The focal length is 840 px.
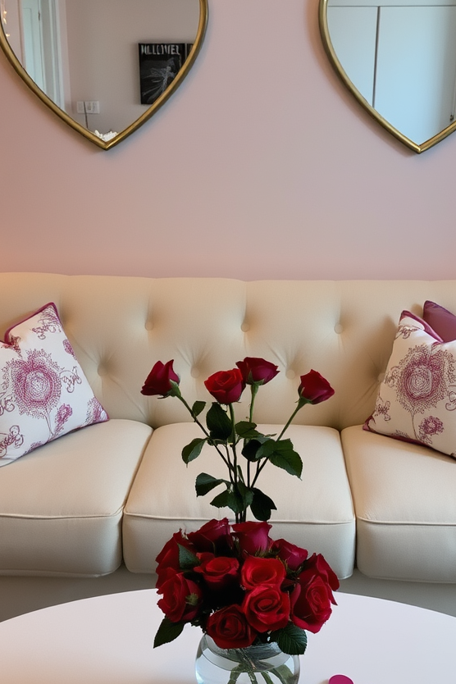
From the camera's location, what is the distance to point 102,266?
2984 mm

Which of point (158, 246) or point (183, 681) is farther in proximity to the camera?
point (158, 246)

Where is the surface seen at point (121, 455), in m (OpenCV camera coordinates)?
(-0.29, 0.31, 2.35)

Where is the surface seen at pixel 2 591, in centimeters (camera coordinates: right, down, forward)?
(-58, 64, 222)

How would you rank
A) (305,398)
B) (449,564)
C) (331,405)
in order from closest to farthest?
(305,398) < (449,564) < (331,405)

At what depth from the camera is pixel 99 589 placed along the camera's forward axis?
7.28ft

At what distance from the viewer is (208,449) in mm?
2357

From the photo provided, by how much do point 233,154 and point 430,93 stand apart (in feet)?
2.25

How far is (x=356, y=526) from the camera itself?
210 centimetres

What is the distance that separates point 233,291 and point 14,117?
0.98 meters

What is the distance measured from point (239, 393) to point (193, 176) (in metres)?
1.78

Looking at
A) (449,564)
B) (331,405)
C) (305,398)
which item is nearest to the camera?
(305,398)

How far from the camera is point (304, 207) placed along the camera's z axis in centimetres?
288

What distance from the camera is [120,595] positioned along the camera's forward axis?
176 centimetres

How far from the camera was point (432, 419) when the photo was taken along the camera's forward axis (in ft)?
7.62

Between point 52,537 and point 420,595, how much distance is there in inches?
36.5

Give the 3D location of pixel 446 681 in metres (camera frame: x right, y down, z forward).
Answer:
(0.38, 0.59, 1.50)

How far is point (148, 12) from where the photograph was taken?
9.01 feet

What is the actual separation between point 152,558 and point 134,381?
676 millimetres

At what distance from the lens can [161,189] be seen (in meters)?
2.90

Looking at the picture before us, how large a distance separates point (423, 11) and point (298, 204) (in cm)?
75

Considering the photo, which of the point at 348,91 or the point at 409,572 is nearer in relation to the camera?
the point at 409,572

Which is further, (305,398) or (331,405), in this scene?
(331,405)
